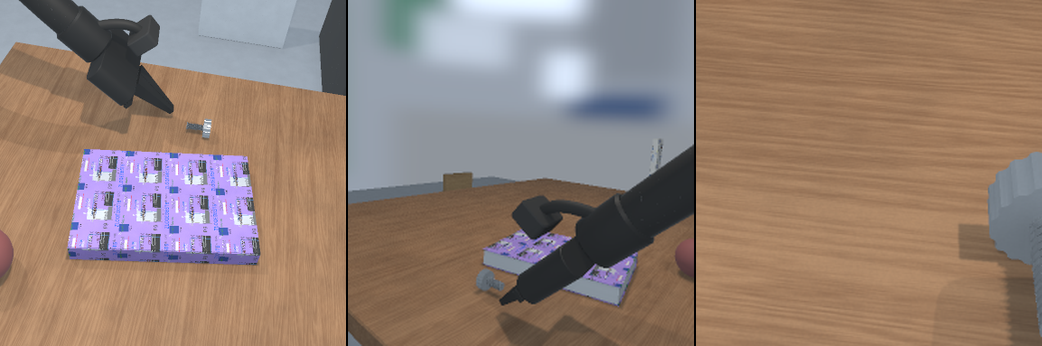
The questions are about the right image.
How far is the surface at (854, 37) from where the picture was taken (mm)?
approx. 215 mm

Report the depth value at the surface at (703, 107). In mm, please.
approx. 190 mm

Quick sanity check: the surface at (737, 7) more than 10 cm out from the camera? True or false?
true

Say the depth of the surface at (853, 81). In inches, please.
approx. 7.9 in

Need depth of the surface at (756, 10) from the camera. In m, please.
approx. 0.224 m

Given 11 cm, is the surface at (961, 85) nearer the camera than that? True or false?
false

